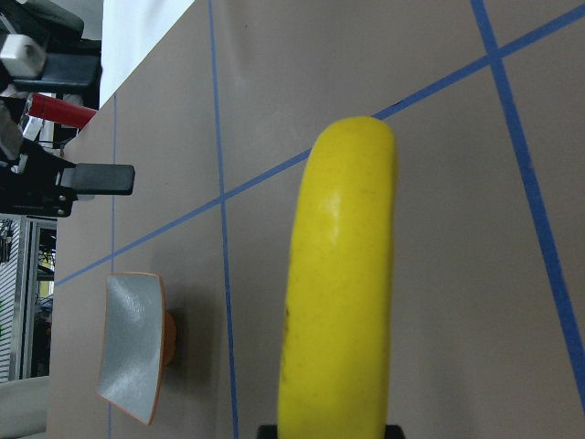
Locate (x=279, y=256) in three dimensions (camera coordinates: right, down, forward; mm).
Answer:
(-17, 47, 521)

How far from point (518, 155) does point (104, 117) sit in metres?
0.972

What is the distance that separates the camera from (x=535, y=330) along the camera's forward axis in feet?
1.021

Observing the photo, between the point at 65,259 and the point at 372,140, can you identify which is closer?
the point at 372,140

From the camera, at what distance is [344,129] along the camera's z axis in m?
0.141

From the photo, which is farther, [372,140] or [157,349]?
[157,349]

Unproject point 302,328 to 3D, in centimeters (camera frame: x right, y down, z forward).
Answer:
(0.3, 3.1, 11.7)

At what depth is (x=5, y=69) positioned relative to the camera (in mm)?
201

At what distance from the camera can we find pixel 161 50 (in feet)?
2.772

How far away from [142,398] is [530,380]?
50.7cm

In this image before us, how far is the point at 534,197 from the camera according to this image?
0.323 meters

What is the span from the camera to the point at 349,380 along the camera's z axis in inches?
4.34

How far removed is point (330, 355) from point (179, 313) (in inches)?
23.79

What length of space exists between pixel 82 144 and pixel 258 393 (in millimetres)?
910

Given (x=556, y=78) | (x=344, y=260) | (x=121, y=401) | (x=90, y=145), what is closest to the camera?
(x=344, y=260)

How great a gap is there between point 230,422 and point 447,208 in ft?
1.286

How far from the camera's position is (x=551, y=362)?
30.1 centimetres

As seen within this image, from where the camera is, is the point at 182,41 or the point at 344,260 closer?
the point at 344,260

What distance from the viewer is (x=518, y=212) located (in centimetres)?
33.0

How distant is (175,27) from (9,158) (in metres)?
0.662

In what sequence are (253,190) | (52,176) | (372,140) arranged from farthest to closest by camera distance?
(253,190)
(52,176)
(372,140)

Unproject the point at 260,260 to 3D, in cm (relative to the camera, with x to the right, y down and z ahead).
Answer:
(-4.1, 5.4, 54.6)

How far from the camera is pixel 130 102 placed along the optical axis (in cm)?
93.1
